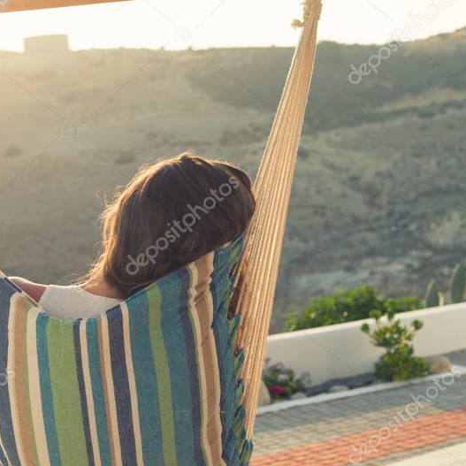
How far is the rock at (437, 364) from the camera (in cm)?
594.5
